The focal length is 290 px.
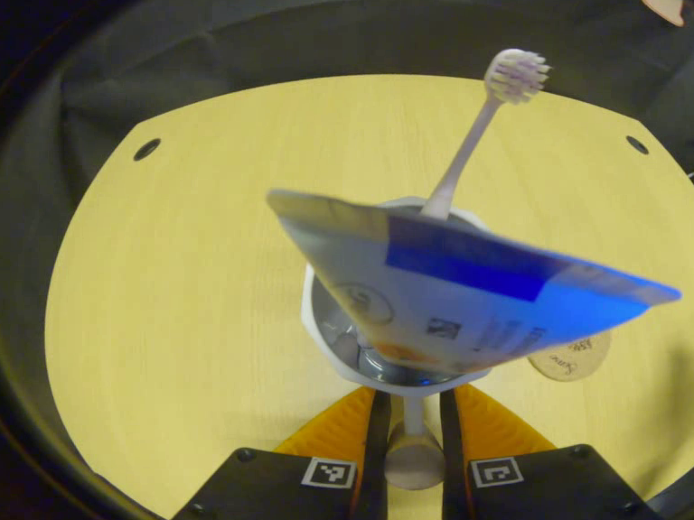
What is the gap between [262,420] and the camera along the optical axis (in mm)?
180

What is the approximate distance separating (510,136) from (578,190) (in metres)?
0.124

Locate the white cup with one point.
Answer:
[325,331]

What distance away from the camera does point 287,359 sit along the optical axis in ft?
0.662

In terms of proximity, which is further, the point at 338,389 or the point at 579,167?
the point at 579,167

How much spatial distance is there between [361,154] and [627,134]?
543 mm

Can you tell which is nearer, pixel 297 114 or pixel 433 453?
pixel 433 453

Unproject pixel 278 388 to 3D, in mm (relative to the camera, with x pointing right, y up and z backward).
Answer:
(-55, -105, -191)

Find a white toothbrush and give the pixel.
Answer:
(482, 128)

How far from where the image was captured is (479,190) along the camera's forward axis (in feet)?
0.861

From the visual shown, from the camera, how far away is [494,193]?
0.849ft

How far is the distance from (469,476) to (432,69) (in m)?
0.629

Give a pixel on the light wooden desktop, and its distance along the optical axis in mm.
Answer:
(180, 295), 241 mm

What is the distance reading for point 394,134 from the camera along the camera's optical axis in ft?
1.045

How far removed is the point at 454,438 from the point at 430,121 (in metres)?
0.382

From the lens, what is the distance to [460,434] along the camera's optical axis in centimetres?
8.0

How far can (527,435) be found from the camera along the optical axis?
0.070 m

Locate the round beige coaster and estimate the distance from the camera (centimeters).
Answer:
(570,357), 16.8 centimeters

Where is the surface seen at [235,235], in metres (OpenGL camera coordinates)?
(-0.109, 0.027, -0.266)

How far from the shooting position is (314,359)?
199 millimetres

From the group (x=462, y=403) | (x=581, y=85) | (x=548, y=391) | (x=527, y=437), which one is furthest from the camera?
(x=581, y=85)
